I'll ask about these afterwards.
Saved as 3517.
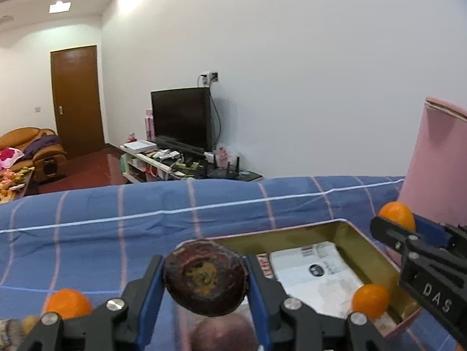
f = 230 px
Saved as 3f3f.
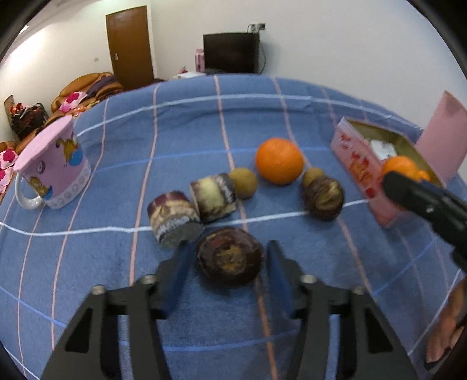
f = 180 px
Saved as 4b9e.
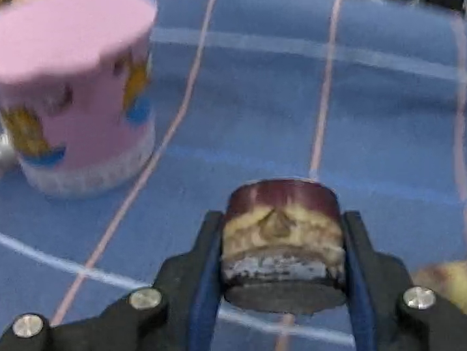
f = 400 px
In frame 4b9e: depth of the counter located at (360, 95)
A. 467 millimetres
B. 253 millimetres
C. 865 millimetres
B
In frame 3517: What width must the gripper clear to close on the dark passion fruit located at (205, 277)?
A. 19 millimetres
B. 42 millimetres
B
